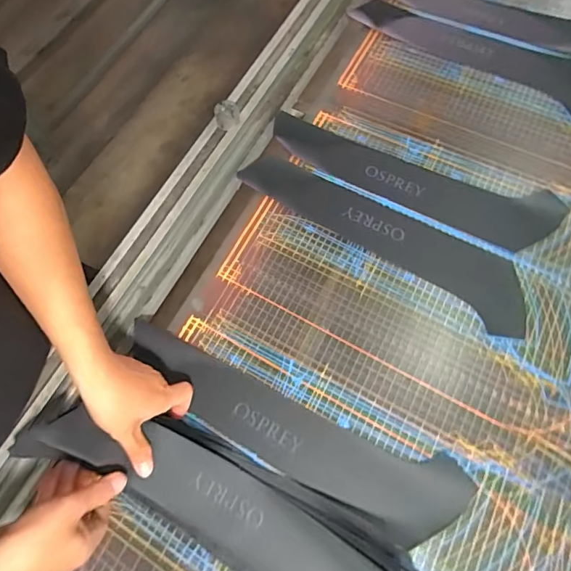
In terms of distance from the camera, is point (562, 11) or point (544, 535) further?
point (562, 11)

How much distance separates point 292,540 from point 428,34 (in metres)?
0.807

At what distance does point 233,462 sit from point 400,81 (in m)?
0.640

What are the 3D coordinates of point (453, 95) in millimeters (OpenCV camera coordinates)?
(283, -322, 742)

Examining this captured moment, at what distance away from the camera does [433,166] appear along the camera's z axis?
69.2 cm

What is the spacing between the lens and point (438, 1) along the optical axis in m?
0.805

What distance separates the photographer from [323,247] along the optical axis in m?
0.644

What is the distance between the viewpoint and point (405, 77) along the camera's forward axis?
2.454 feet

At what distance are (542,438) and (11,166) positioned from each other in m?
0.631

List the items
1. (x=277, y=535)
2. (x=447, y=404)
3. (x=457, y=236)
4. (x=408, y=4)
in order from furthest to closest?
1. (x=408, y=4)
2. (x=457, y=236)
3. (x=447, y=404)
4. (x=277, y=535)

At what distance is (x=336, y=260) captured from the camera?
63.9 centimetres

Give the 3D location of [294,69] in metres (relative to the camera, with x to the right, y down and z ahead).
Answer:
(0.017, -0.386, 0.761)

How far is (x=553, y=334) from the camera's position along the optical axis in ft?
2.008

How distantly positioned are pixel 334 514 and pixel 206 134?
1.740 feet

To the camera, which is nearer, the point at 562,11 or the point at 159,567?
the point at 159,567

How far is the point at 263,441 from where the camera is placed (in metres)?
0.566

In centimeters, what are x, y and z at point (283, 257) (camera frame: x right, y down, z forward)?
(-0.4, -4.2, 64.2)

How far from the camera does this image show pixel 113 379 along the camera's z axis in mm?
469

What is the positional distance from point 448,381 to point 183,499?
13.55 inches

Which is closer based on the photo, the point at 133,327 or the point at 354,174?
the point at 133,327

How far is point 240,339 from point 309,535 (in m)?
0.230

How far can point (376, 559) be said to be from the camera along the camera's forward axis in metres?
0.511

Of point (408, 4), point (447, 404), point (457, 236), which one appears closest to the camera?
point (447, 404)
